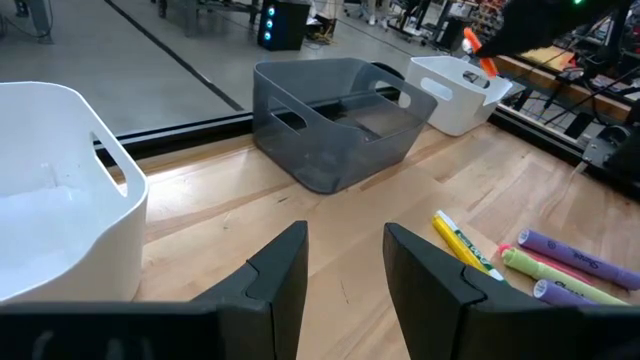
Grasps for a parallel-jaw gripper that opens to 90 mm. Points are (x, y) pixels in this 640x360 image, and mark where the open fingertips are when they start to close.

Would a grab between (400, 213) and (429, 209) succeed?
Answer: No

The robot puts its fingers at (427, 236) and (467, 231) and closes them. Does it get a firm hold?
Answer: Yes

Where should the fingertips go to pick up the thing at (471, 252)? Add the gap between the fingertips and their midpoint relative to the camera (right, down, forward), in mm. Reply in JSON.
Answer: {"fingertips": [[431, 212], [490, 281]], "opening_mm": 89, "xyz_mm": [133, 60, 316]}

